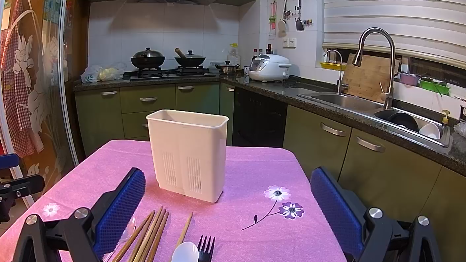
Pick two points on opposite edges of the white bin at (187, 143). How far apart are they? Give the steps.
Real size: about 16.4 cm
Opposite edges: (182, 194), (188, 111)
Apparent size = sqrt((188 - 182)^2 + (194 - 111)^2) = 83 px
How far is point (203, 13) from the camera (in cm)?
211.0
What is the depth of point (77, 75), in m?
1.48
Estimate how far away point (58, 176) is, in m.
0.89
